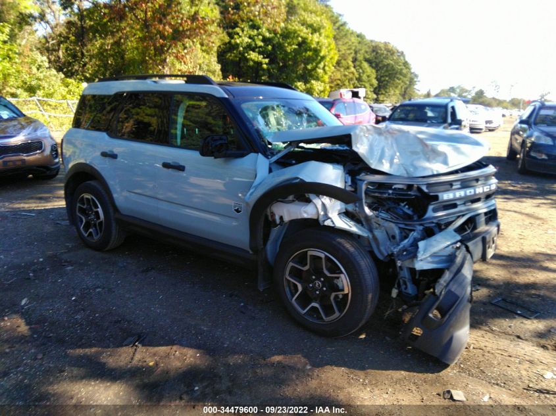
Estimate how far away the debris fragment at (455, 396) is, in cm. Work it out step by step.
Edge pixels: (441, 394), (465, 396)
Actual span ≈ 14.7 cm
Span in pixels = √((465 − 441)² + (396 − 394)²) = 24 px
Focal length ≈ 440 px
Distance = focal length × actual span / span in pixels = 440 × 14.7 / 24 = 269.5 cm
